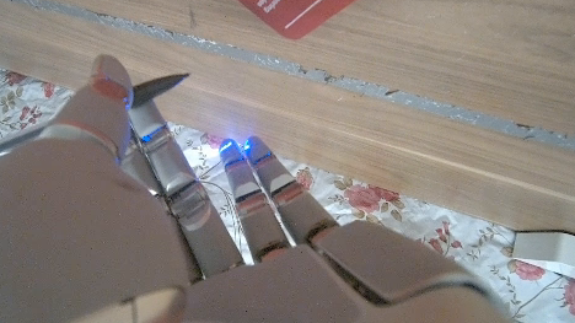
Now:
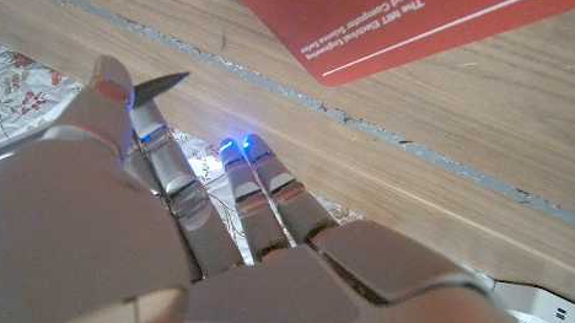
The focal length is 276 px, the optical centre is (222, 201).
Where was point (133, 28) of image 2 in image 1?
[105, 21]
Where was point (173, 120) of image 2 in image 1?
[168, 115]
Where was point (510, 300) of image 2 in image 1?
[533, 250]
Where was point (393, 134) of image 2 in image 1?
[378, 86]
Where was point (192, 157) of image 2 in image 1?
[188, 148]
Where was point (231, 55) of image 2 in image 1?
[202, 31]
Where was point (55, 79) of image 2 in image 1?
[48, 90]
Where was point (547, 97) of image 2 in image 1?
[527, 11]
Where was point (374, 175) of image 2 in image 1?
[368, 135]
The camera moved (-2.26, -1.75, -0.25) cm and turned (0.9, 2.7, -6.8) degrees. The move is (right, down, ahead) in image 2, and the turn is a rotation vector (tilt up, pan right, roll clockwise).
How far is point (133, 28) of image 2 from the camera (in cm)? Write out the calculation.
Match in image 1: (105, 21)
Lens distortion: small, but non-square pixels can throw off triangulation
Depth: about 30.7 cm
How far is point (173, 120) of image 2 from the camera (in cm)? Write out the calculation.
Match in image 1: (168, 115)
Lens distortion: small, but non-square pixels can throw off triangulation
Depth: about 52.3 cm
